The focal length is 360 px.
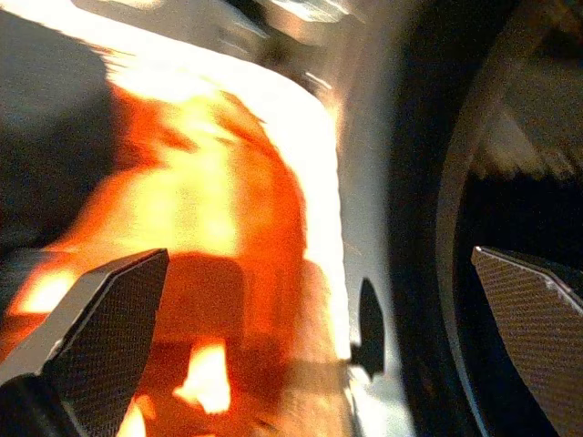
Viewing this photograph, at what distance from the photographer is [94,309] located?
6.8cm

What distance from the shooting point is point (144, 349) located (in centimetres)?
9.4

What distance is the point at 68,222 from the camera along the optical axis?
0.163 m

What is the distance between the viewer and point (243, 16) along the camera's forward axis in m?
0.188

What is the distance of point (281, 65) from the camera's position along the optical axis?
0.661ft

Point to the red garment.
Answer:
[209, 227]

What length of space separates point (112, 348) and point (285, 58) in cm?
17.3

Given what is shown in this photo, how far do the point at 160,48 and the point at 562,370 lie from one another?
0.197m

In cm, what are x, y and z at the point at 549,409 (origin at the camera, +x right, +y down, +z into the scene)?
(5.9, 4.3, 8.0)

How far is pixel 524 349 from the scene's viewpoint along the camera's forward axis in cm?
8.8

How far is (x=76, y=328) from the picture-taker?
0.210 ft

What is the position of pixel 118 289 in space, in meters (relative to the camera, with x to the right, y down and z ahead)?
(-0.037, 0.016, 0.077)

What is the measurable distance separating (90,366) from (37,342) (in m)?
0.011

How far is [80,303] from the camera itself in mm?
69

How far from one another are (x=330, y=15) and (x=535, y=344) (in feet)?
0.525
